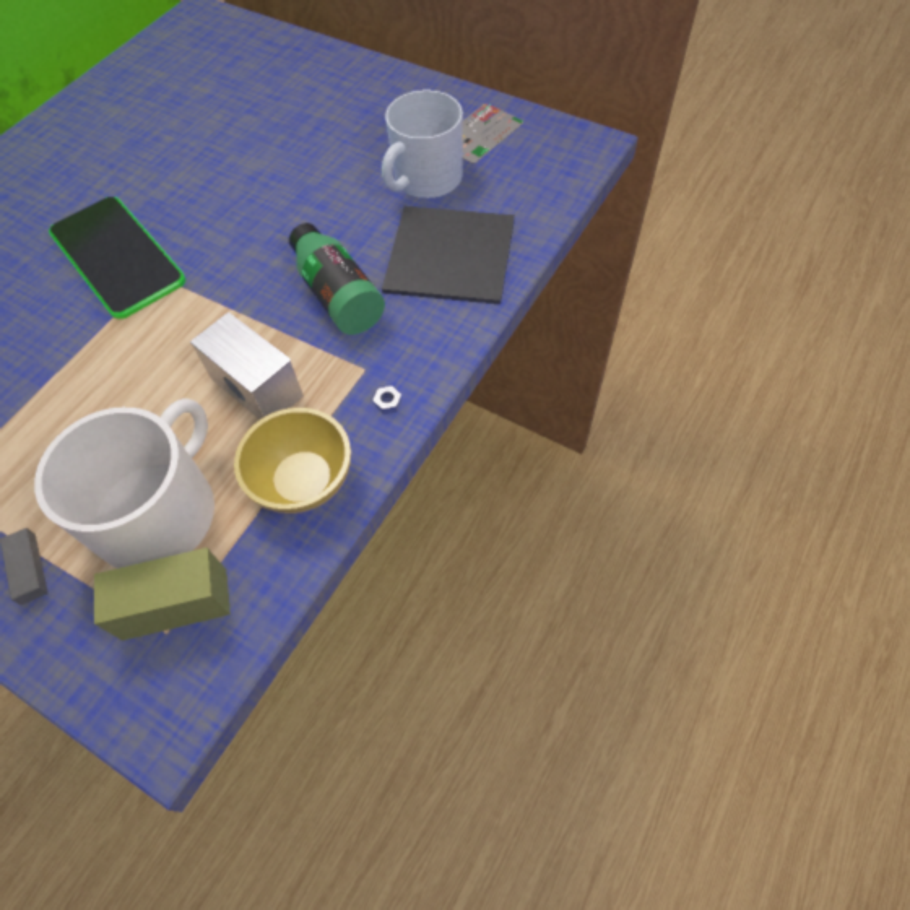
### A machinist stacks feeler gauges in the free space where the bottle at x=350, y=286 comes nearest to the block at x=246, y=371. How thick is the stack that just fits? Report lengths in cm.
6.1 cm.

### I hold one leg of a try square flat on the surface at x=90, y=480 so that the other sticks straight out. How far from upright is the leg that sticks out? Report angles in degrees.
89 degrees.

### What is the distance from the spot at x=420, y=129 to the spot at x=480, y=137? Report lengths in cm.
7.1 cm.

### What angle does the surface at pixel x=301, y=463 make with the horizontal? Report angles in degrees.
0 degrees.

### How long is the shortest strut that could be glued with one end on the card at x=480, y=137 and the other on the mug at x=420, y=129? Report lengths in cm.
0.6 cm.

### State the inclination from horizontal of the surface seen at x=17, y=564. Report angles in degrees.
0 degrees.

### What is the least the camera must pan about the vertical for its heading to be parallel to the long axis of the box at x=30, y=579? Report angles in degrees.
23 degrees.

